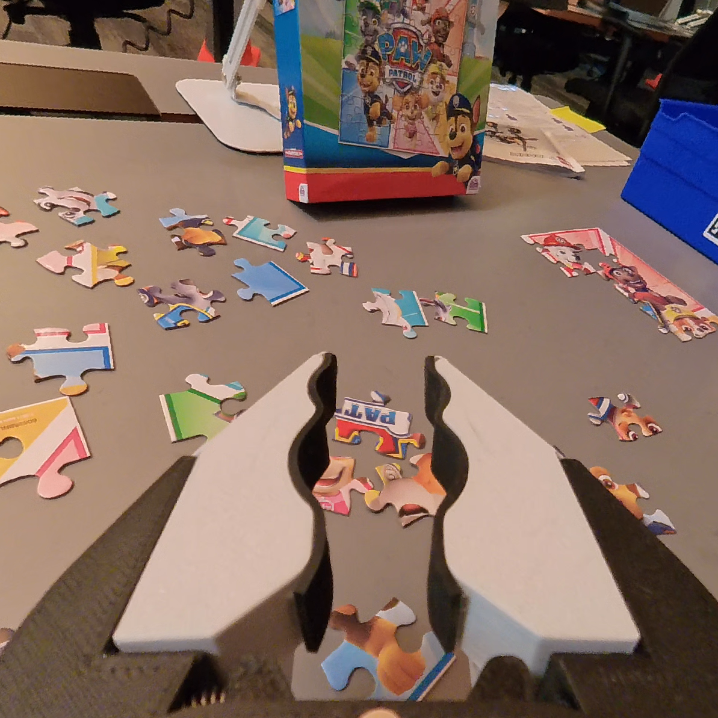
The surface at (x=479, y=40) and the surface at (x=549, y=689) sit about 48 centimeters from each other.
Looking through the camera, the surface at (x=549, y=689) is about 6 centimeters away.
Looking through the camera, the surface at (x=479, y=40) is about 42 centimeters away.
Relative to the camera, the surface at (x=220, y=559) sits at a depth of 7 centimeters.
Relative to the camera, the surface at (x=606, y=380) sits at a depth of 32 centimeters.
Given the surface at (x=356, y=376) and the surface at (x=454, y=194), the farther one from the lens is the surface at (x=454, y=194).
The distance of the surface at (x=271, y=431) from the surface at (x=454, y=194) is about 41 centimeters.
The estimated depth of the surface at (x=271, y=431) from the camera is 10 centimeters.
